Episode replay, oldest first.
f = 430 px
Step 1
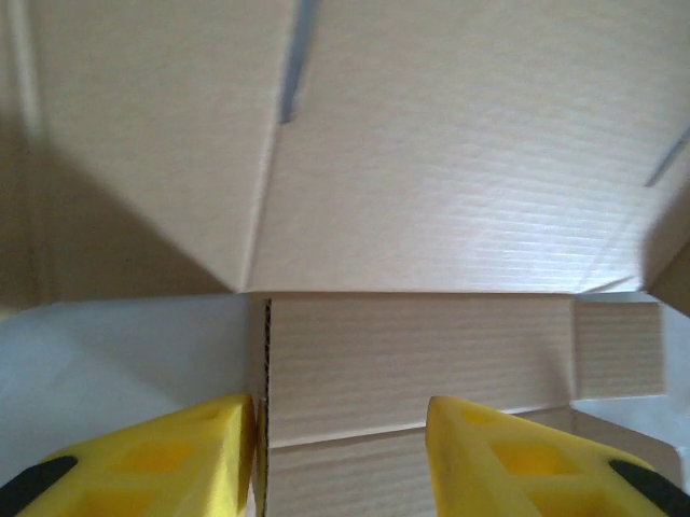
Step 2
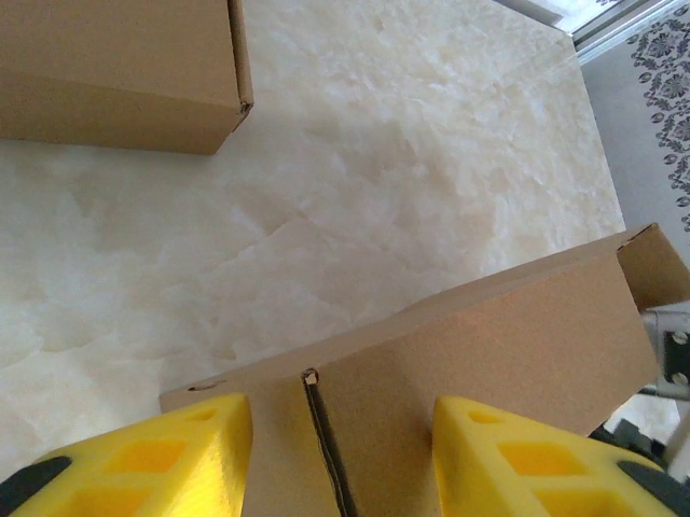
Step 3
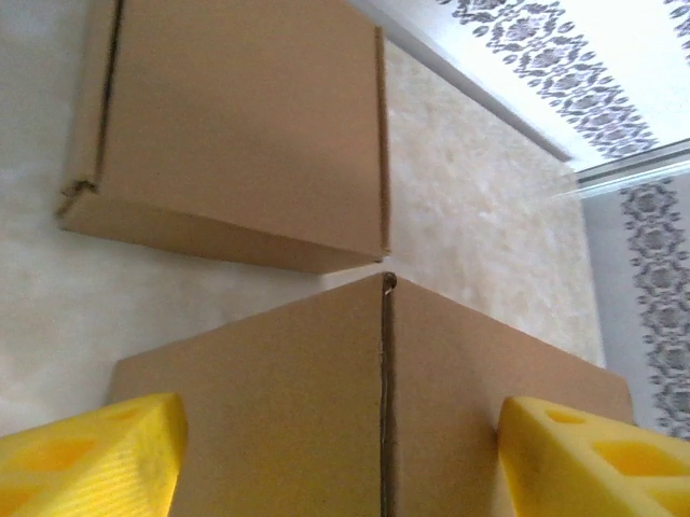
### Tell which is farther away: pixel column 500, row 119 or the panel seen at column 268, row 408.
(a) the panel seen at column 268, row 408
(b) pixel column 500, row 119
(b) pixel column 500, row 119

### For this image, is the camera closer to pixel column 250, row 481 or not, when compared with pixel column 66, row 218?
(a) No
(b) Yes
(b) Yes

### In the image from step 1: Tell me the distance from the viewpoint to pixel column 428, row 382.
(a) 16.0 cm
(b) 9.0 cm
(a) 16.0 cm

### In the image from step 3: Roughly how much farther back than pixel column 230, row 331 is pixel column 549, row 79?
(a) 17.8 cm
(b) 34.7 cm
(b) 34.7 cm

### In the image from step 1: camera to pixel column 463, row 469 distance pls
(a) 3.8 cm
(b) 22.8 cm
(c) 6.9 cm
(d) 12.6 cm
(c) 6.9 cm

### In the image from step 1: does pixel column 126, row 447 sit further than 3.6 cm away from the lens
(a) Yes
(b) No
(a) Yes

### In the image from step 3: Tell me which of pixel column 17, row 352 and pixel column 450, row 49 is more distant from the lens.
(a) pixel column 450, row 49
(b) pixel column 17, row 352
(a) pixel column 450, row 49

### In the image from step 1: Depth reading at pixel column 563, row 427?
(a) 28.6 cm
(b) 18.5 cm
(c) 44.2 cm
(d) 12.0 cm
(b) 18.5 cm

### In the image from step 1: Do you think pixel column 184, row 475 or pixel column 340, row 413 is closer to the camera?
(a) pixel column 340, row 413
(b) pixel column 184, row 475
(b) pixel column 184, row 475

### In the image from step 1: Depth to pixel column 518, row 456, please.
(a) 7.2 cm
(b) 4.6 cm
(a) 7.2 cm

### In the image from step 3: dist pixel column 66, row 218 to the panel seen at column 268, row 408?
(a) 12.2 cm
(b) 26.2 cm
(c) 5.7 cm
(a) 12.2 cm

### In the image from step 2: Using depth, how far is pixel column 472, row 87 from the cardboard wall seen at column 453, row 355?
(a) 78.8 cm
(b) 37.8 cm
(b) 37.8 cm

